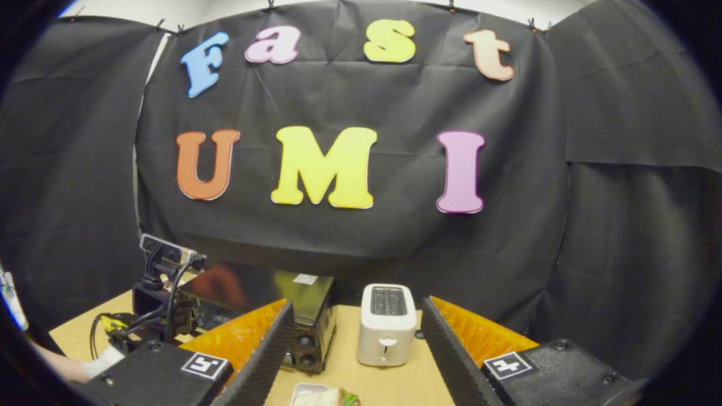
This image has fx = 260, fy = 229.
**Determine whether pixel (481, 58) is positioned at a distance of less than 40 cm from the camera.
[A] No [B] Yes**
A

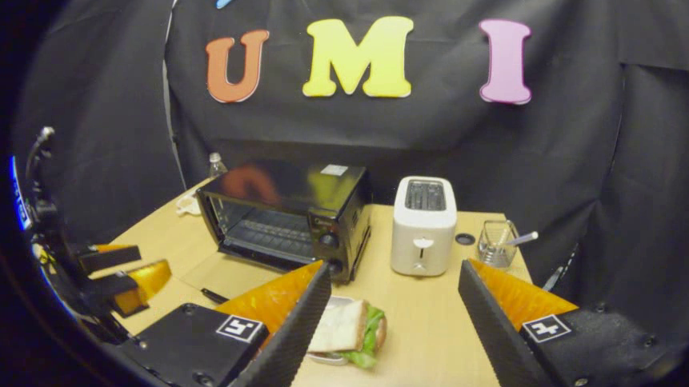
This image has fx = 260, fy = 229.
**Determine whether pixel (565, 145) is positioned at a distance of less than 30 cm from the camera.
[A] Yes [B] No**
B

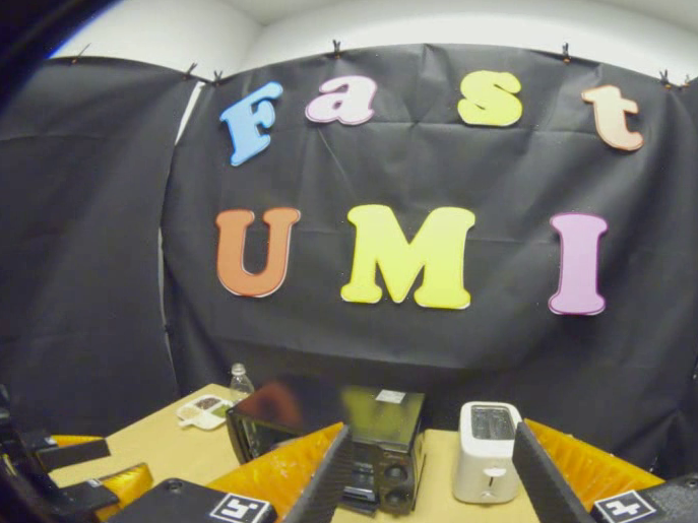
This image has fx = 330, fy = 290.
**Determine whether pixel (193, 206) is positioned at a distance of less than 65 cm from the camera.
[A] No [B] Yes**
A

